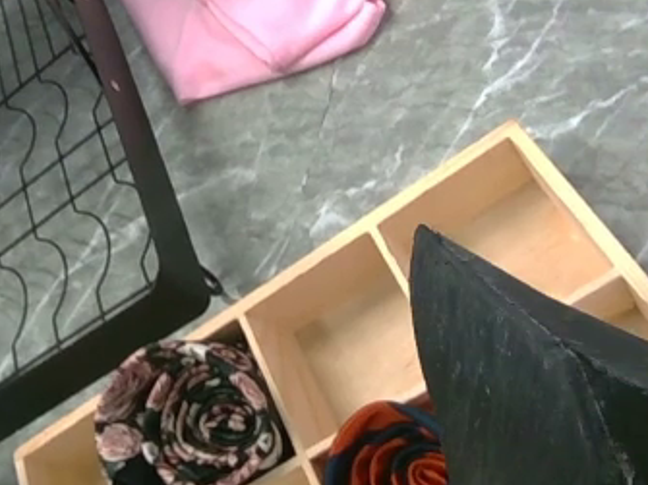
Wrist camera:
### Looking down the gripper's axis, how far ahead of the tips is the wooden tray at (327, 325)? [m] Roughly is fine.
Around 0.10 m

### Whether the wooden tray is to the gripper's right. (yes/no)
Yes

